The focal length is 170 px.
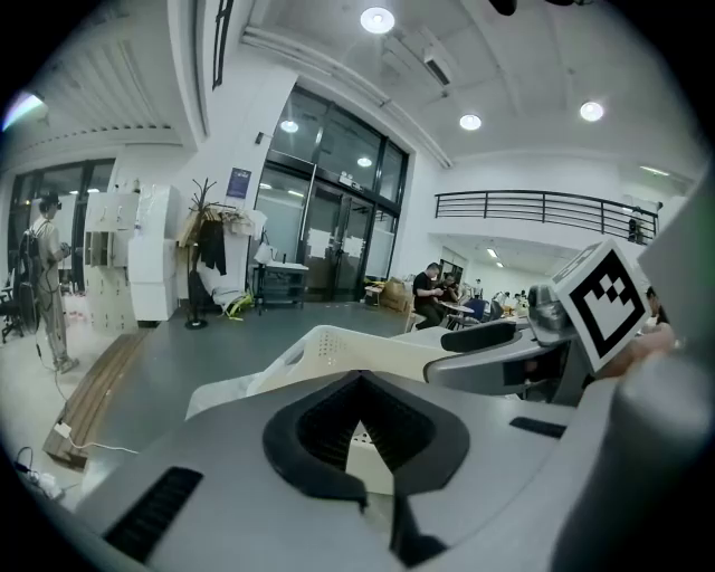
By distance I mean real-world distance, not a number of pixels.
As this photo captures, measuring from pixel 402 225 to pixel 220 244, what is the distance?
3960 millimetres

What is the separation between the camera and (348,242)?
143.34 inches

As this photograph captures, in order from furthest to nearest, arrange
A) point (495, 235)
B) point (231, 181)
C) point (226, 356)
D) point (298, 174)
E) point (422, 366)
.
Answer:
point (495, 235), point (298, 174), point (231, 181), point (226, 356), point (422, 366)

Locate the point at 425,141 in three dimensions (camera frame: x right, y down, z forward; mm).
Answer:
(1804, -3957, 3494)

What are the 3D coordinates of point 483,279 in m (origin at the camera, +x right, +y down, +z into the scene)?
(4.462, -0.327, 5.212)

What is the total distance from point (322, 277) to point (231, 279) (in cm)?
171.3

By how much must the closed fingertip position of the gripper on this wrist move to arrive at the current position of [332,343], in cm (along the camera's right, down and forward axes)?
(-6.6, 7.2, 26.6)

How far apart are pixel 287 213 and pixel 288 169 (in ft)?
2.727

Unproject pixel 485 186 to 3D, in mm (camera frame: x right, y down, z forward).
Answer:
(3424, -2767, 3482)

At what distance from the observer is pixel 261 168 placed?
2.092 m

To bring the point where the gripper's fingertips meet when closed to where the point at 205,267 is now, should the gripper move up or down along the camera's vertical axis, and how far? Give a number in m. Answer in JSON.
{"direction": "up", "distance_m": 0.361}

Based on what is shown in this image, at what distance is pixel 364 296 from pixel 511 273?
197.08 inches

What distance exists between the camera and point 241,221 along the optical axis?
2.012m

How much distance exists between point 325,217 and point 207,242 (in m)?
2.159

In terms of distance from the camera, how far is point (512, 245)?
11.187ft

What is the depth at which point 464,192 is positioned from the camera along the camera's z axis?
3.909 meters

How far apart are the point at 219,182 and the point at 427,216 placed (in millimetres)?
4895

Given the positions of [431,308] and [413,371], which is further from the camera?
[431,308]

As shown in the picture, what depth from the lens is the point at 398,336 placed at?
752mm

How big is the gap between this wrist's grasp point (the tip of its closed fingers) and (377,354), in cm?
27.0

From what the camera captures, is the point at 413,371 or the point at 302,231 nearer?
the point at 413,371

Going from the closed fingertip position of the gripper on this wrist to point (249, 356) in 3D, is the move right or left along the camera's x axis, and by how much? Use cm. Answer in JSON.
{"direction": "left", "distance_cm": 106.9}

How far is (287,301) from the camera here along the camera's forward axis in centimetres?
301.2

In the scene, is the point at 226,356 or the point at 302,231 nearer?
the point at 226,356

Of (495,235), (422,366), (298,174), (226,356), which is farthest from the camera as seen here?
(495,235)

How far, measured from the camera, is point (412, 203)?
4091 mm

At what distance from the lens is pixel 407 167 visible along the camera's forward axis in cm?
407.5
